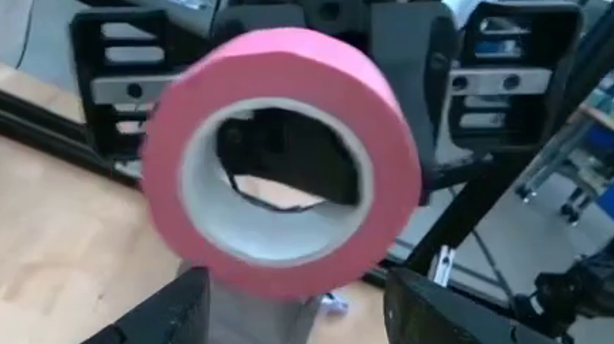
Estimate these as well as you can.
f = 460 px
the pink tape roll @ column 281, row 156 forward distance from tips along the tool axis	45 millimeters
